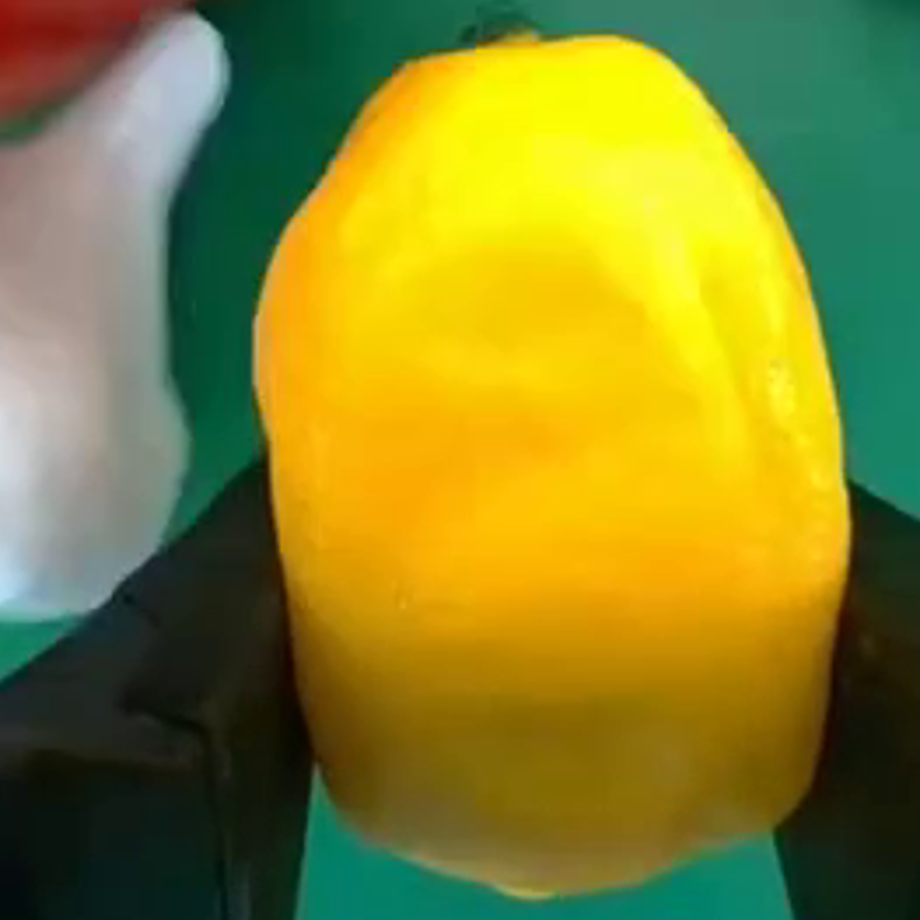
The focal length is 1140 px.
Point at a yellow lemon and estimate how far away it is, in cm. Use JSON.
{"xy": [547, 372], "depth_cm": 7.2}
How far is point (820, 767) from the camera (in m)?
0.07
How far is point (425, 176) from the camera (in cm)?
7.4
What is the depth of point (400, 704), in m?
0.07
